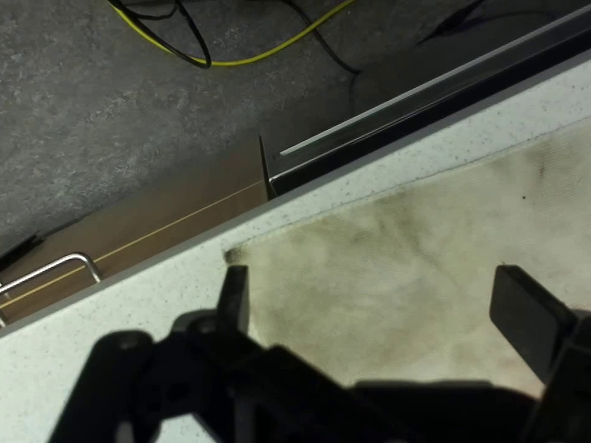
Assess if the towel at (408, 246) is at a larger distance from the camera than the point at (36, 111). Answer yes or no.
no
